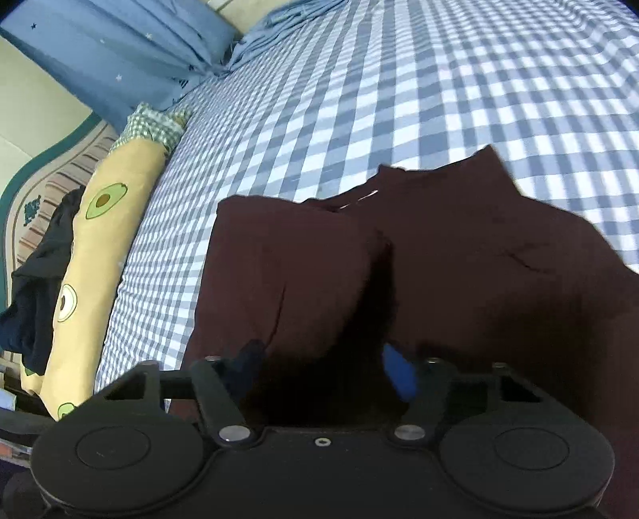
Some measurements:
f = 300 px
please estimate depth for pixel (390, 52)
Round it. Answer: It's 0.38 m away.
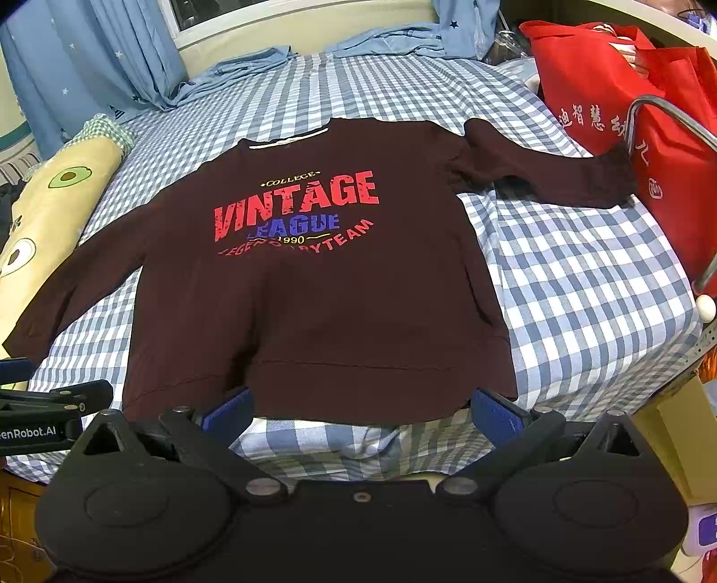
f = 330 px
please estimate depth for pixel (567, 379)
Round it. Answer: It's 0.33 m away.
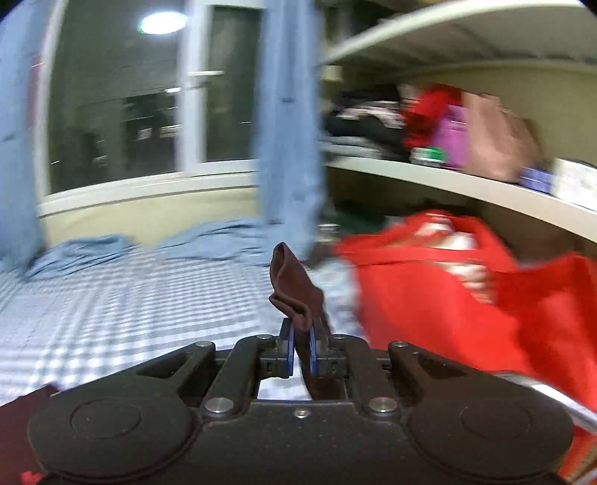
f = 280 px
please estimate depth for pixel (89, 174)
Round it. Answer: It's 1.00 m away.
